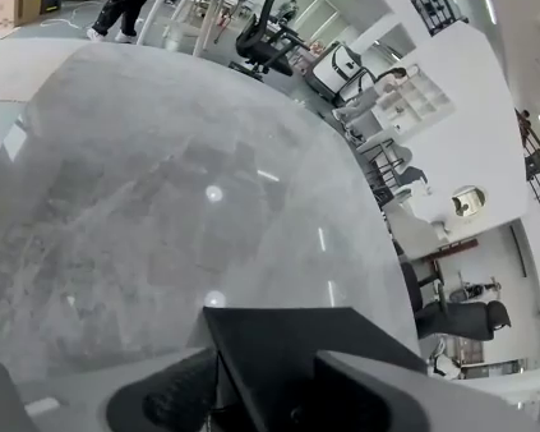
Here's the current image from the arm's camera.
Find the depth of the spot at x=146, y=326. In millimeters, please.
102 mm
Find the depth of the spot at x=342, y=125. In millimeters, please.
3620 mm
Find the depth of the spot at x=164, y=343. In millimeters, please.
103 mm
Find the depth of the spot at x=384, y=120. In millimeters, please.
3209 mm
Find the depth of the spot at x=178, y=335. In millimeters, please.
111 mm
Find the depth of the spot at x=100, y=193. In millimeters, please.
123 mm
